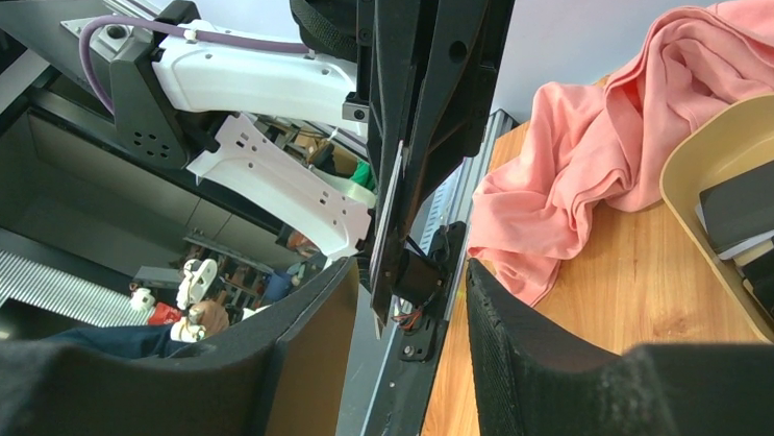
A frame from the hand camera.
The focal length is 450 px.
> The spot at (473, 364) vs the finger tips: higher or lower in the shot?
Lower.
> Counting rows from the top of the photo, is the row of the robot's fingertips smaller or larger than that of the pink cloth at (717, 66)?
Larger.
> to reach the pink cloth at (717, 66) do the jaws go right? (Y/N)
Y.
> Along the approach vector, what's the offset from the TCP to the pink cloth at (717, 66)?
Approx. 8.8 in.
